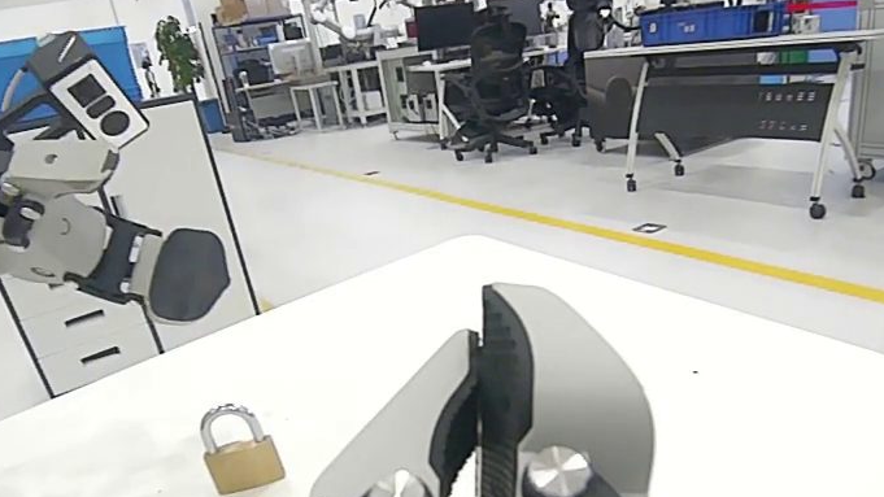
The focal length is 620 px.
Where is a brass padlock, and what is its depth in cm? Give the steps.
Location: (240, 465)
Edge pixels: (203, 460), (268, 436)
Size in pixels = √((268 − 203)² + (460 − 436)²) = 69 px
Physical size ≈ 4.7 cm
Depth = focal length × physical size / size in pixels = 620 × 4.7 / 69 = 42.2 cm
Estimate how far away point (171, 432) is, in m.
0.50
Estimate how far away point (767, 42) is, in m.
2.56
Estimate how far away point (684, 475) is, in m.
0.36
